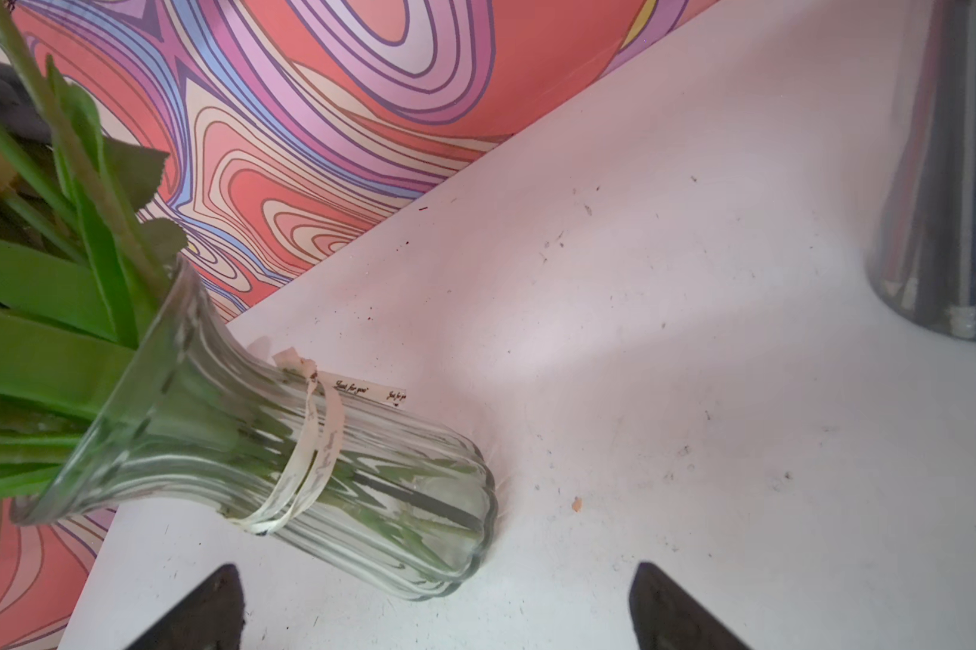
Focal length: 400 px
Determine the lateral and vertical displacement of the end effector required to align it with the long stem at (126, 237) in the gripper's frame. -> 9.6 centimetres to the left, 6.4 centimetres up.
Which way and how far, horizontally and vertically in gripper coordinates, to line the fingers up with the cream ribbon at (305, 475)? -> 5.8 centimetres to the left, 3.1 centimetres down.
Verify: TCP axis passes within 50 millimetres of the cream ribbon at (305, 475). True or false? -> False.
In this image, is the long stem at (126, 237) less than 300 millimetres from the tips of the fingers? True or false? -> True.
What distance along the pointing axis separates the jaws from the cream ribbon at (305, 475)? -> 6.9 centimetres.
